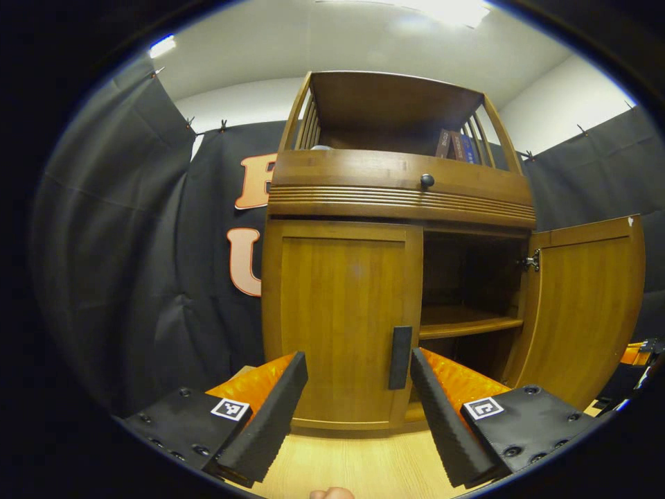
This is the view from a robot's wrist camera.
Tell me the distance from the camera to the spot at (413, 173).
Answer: 36.9 cm.
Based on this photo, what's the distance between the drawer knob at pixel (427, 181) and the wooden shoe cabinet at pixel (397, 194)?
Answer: 6.2 cm.
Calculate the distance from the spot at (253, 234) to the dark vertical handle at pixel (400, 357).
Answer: 79.2 cm.
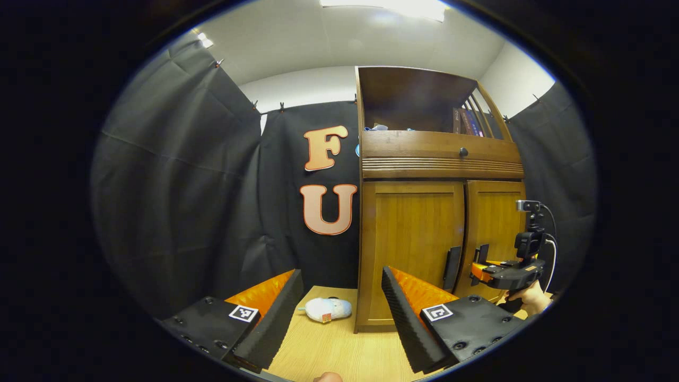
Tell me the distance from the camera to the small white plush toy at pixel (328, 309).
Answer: 51.9 cm.
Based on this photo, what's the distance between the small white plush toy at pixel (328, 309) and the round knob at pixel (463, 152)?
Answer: 75.9 cm.
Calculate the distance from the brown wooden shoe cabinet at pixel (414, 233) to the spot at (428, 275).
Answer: 14.8 cm.
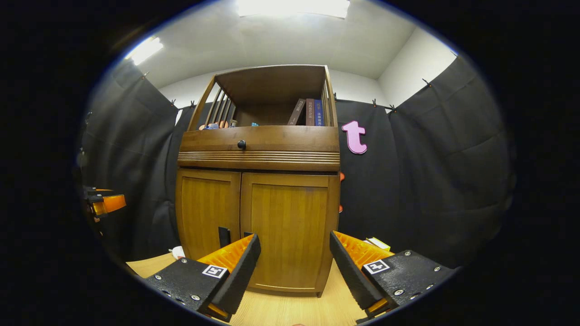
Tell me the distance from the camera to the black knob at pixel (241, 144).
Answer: 40.7 cm.
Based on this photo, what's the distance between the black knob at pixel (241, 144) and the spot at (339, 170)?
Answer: 29.6 cm.
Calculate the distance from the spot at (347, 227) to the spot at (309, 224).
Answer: 66.7 cm.
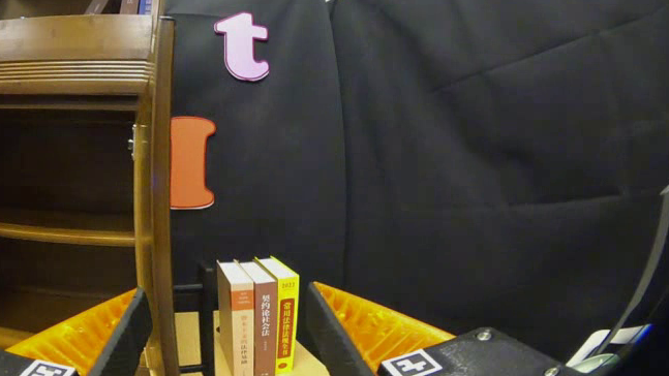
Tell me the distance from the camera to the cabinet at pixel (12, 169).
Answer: 52.8 cm.
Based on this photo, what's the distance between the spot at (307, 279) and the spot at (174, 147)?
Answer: 69.9 cm.
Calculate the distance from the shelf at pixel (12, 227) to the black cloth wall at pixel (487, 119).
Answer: 103.7 cm.
